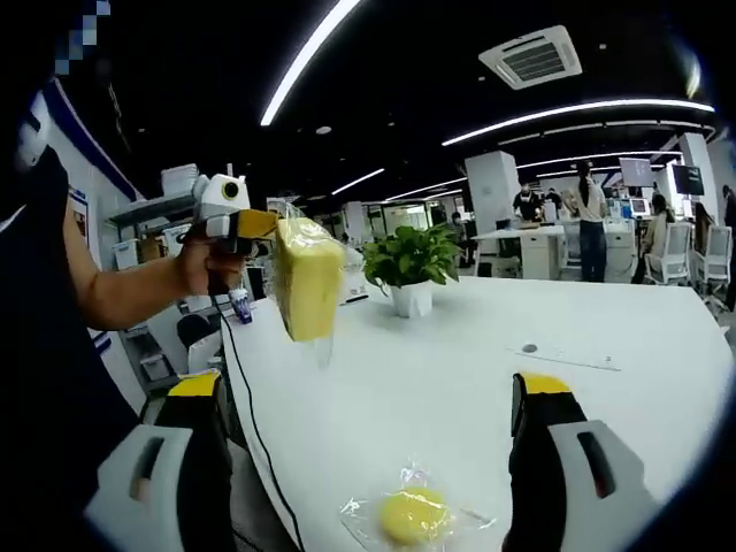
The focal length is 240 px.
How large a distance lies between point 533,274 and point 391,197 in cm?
385.7

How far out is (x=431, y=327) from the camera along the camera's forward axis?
0.767 metres

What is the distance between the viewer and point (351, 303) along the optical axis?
1.229 m

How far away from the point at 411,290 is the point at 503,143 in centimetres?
508.0

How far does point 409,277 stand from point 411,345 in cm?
23.5

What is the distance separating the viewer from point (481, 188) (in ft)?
15.985

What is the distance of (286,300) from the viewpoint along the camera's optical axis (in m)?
0.171

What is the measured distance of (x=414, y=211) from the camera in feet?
17.981

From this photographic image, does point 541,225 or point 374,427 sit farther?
point 541,225

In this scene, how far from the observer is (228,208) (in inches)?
10.77

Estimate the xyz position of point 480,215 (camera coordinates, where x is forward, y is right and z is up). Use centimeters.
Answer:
(507.3, 254.1, 130.9)

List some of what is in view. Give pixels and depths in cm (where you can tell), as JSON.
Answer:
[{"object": "air vent", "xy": [533, 59]}, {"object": "bagged yellow block", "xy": [306, 276], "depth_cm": 16.0}, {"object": "table", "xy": [460, 368], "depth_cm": 50.5}, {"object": "round yellow sample", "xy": [413, 514]}, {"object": "potted plant", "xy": [411, 267], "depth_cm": 79.1}, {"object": "white counter", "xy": [460, 345], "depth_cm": 61.2}]

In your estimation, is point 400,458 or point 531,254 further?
point 531,254

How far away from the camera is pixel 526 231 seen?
2.665 metres

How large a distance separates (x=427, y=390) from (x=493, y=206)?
5306 millimetres

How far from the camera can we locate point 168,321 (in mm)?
1128

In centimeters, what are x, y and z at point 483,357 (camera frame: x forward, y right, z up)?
(52.4, 28.0, -20.8)

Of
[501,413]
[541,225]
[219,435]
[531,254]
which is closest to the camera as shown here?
[219,435]
